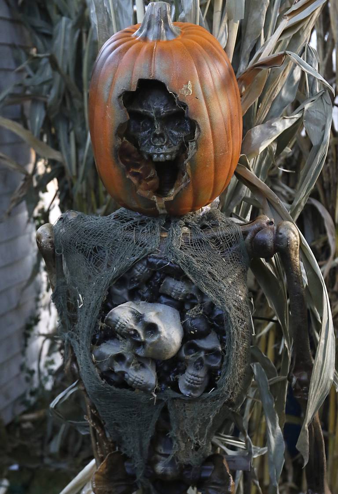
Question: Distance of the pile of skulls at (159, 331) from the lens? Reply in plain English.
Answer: Estimated at 1.38 metres.

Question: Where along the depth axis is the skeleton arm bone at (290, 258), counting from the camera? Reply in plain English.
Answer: It's 1.40 metres away.

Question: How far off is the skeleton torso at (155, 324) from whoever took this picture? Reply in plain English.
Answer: 1.38 metres from the camera.

